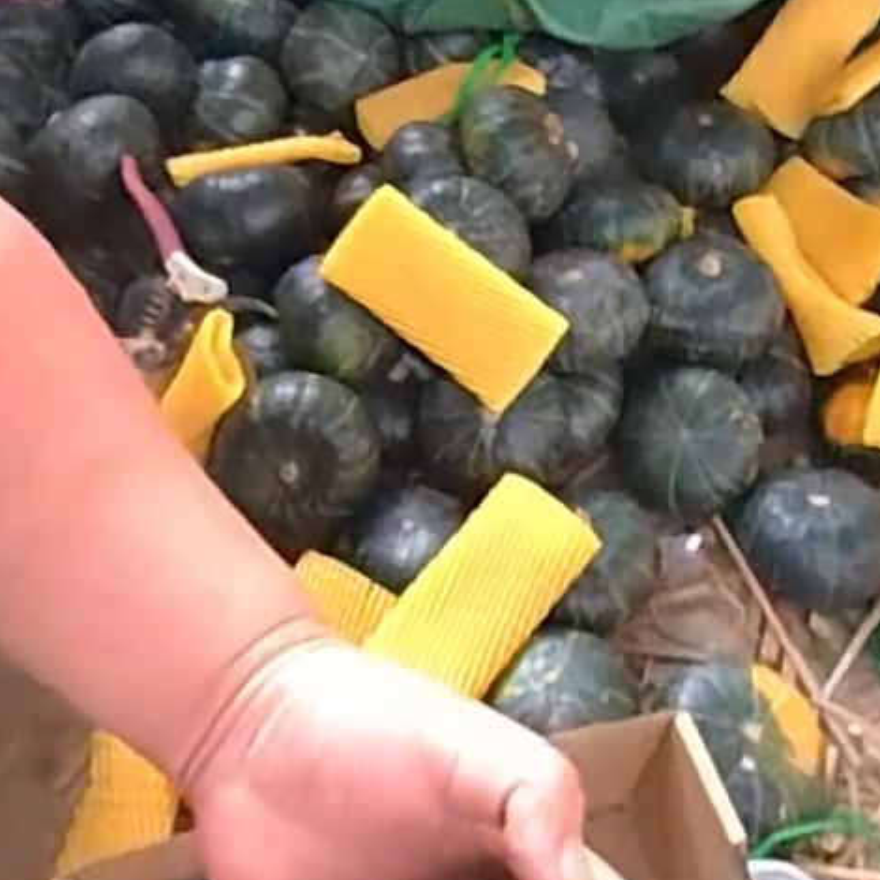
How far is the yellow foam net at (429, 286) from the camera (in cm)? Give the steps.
Endpoints: (346, 223), (536, 375)
True size ≈ 14.9 cm
Size in pixels = √((536 − 346)² + (375 − 223)²) = 243 px
Focal length ≈ 1130 px
Depth = focal length × true size ÷ size in pixels = 1130 × 14.9 ÷ 243 = 69.3 cm
